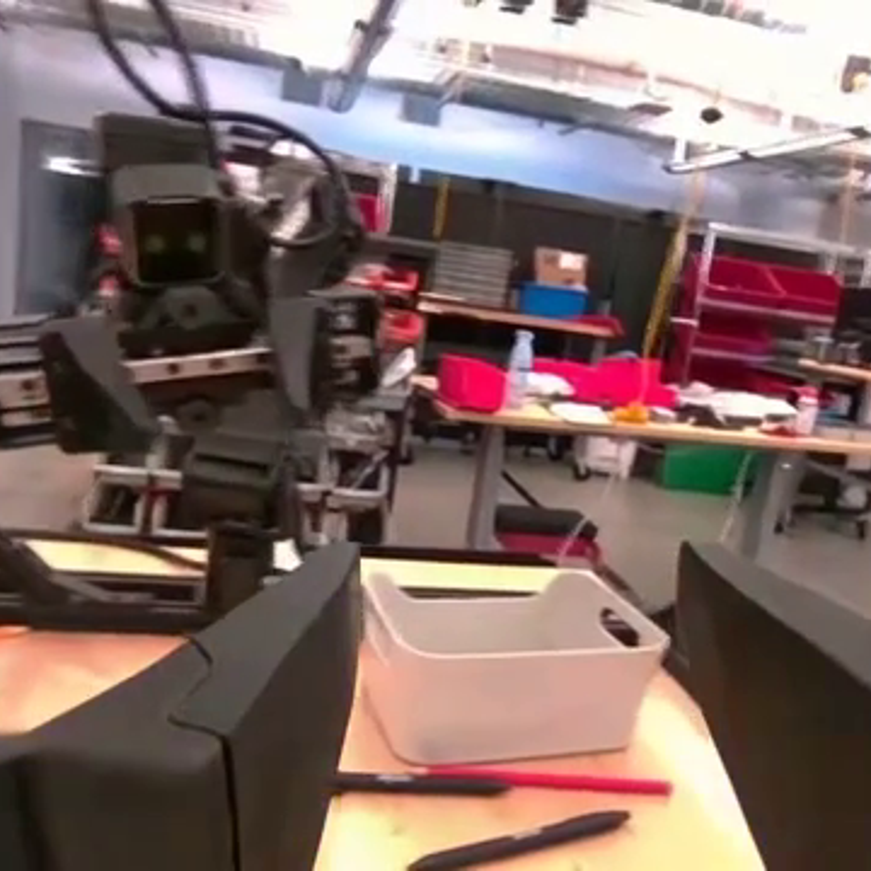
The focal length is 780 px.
Q1. Lateral shift needed to align the end effector with the red pencil seen at [538, 780]?
A: 5 cm to the right
B: 5 cm to the left
A1. A: 5 cm to the right

Q2. which way in the cam pic up or down so the jaws face the red pencil seen at [538, 780]
A: up
B: down
A2. B: down

Q3. Tell me the along-axis distance from the gripper's tips to the red pencil seen at [538, 780].
A: 29 cm
B: 16 cm
A3. A: 29 cm

